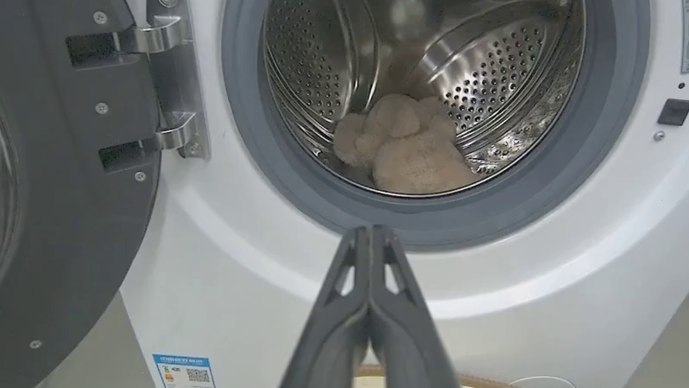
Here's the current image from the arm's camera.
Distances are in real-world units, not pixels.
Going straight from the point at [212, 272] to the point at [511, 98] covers 0.548 metres.
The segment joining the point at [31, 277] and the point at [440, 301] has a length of 0.363 metres.
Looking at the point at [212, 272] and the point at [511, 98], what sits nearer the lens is the point at [212, 272].
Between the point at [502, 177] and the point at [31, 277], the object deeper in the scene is the point at [502, 177].
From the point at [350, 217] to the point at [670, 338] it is 0.707 metres.
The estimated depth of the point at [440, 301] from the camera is 0.457 metres.
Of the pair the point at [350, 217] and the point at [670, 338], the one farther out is the point at [670, 338].
